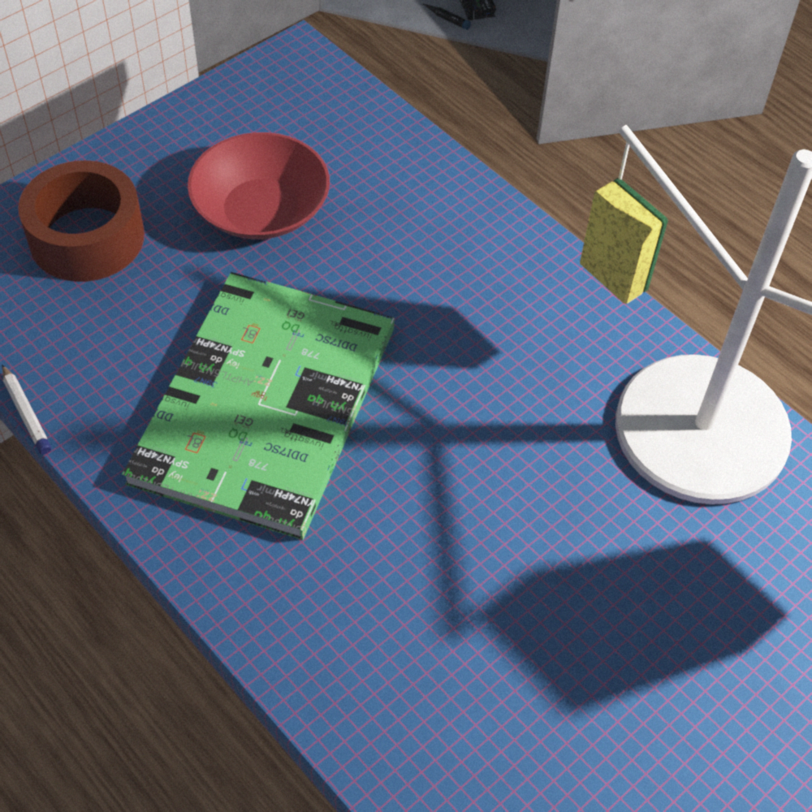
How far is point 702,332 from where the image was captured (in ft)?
6.823

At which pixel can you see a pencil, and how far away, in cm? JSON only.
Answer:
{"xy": [26, 412], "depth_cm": 110.0}

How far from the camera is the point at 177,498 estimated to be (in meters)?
1.068

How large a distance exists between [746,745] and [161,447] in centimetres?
50.8

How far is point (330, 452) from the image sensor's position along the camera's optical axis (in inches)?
42.43

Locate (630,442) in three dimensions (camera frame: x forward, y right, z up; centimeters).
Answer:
(109.4, 18.6, -3.1)

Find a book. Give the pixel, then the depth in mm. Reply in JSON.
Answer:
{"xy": [261, 405], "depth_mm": 1102}

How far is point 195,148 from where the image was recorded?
1294 mm

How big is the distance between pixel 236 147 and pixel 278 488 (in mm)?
376

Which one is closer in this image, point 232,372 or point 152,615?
point 232,372

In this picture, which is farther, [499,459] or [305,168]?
[305,168]

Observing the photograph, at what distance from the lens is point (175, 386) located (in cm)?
111.1

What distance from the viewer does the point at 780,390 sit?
2.020m

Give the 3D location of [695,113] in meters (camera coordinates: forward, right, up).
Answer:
(2.326, 0.509, 0.515)

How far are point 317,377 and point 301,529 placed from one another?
5.78 inches

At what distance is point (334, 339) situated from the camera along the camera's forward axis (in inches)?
45.05

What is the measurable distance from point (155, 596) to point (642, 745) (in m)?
0.390

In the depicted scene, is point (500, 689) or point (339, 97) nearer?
point (500, 689)

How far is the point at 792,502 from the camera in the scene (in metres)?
1.082
